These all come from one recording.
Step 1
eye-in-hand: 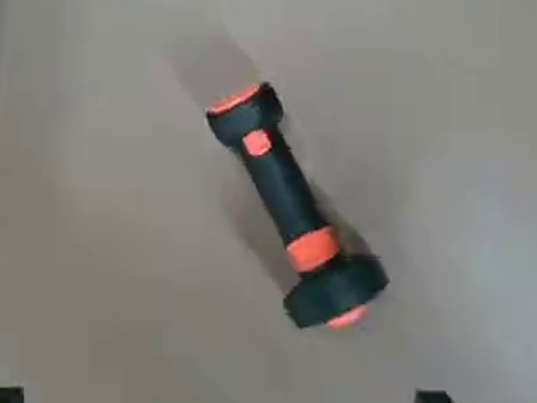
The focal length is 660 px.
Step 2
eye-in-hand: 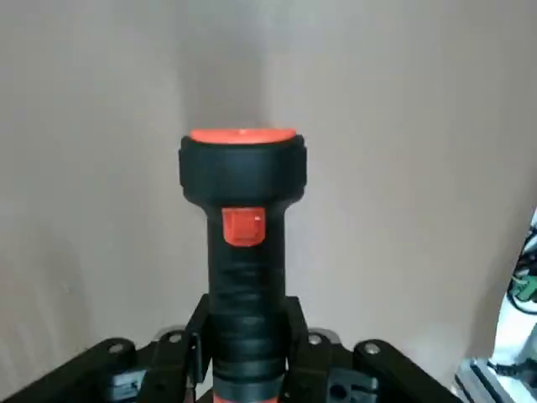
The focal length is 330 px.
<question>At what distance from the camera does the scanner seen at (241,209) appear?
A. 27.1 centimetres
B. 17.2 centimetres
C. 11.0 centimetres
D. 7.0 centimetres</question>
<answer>C</answer>
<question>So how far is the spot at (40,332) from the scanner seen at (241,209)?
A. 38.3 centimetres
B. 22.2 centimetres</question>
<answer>A</answer>
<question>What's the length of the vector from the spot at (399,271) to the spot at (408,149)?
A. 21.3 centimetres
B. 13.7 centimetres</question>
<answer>B</answer>
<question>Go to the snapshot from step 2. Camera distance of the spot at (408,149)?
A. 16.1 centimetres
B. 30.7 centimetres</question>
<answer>B</answer>
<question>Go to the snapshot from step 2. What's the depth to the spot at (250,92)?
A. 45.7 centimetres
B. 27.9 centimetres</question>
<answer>B</answer>
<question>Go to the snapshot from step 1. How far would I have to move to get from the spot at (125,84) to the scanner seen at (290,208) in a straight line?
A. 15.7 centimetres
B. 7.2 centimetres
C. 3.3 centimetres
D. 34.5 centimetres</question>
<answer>A</answer>
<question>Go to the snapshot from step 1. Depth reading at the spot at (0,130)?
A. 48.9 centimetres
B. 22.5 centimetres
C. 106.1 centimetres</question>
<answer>A</answer>
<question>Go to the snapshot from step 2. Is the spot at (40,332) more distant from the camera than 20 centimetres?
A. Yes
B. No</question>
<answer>A</answer>
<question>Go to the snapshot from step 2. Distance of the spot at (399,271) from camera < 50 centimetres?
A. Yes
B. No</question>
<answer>A</answer>
